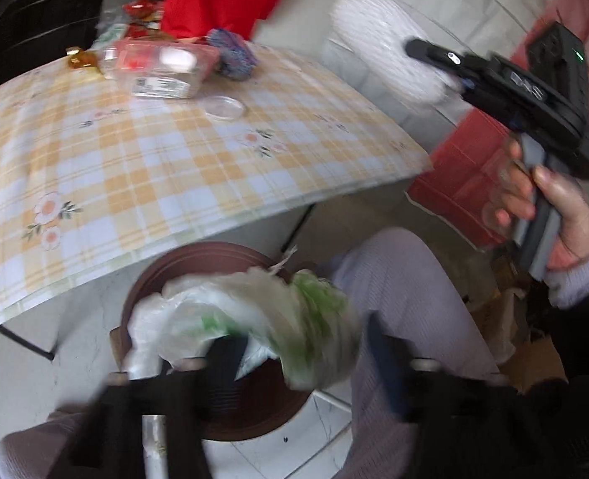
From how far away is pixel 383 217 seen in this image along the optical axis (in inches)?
47.36

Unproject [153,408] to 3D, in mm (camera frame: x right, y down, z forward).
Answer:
(-48, 55, 62)

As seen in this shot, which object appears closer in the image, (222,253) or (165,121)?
(165,121)

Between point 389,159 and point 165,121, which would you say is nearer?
point 165,121

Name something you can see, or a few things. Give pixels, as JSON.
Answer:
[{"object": "crumpled plastic bag", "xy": [241, 318]}, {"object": "brown bin", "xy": [258, 414]}]

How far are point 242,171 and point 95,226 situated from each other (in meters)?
0.171

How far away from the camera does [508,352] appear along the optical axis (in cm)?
47.1

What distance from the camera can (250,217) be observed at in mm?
259

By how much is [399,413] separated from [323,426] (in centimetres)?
70.3

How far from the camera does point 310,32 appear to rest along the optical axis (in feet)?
2.202

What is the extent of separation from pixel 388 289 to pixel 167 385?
0.301 meters

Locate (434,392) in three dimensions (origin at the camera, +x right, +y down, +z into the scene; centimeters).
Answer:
(4.2, 4.6, 5.9)

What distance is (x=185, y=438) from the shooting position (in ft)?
0.153

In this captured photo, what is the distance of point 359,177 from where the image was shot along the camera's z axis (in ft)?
1.243

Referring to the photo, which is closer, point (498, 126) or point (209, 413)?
point (209, 413)

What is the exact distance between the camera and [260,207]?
26.7cm

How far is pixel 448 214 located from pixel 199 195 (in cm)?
115.5

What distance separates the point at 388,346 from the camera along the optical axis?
85 mm
